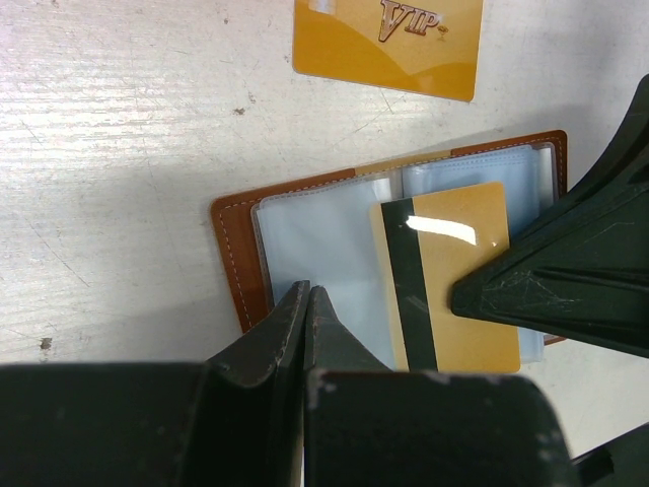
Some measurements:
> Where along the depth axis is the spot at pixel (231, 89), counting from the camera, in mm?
135 mm from the camera.
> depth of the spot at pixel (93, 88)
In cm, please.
I'd say 11.8 cm.
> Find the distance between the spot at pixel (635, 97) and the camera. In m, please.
I'd say 0.160 m.
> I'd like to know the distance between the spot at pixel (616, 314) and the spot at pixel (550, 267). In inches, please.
I get 1.1 in.
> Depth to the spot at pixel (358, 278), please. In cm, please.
Looks like 16.5 cm.
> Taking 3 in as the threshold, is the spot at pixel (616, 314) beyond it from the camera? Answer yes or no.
yes
